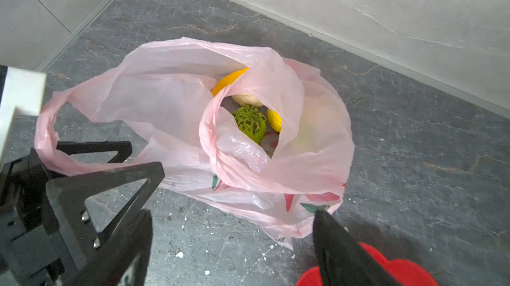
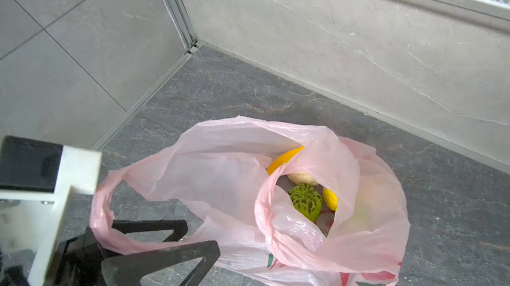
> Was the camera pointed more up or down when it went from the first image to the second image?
Up.
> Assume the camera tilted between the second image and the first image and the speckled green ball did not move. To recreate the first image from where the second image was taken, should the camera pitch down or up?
Down.
